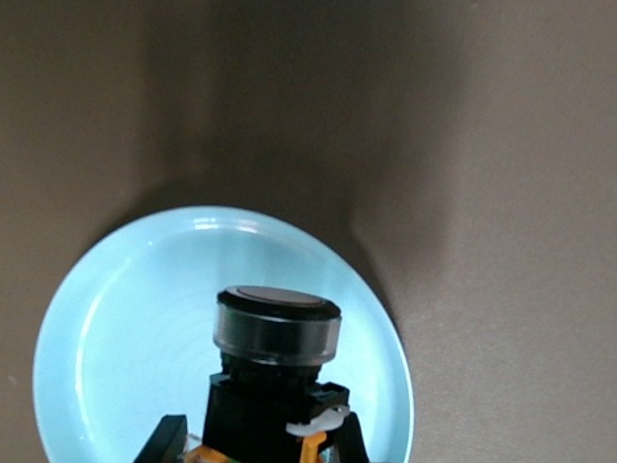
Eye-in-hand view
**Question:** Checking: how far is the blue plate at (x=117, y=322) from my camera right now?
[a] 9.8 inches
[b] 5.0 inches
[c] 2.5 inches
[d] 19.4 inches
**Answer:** a

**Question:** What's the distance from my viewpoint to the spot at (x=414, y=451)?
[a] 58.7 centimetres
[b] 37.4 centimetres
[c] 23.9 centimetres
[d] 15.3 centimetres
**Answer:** c

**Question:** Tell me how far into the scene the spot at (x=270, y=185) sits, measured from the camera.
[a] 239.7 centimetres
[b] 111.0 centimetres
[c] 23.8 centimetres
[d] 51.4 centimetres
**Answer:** c

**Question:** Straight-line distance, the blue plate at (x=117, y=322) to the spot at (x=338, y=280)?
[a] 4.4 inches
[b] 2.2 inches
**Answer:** a

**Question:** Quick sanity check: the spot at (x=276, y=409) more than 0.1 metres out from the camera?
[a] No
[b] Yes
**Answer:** b

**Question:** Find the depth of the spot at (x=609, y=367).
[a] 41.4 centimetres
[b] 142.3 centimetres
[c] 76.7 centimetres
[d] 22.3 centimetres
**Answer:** d

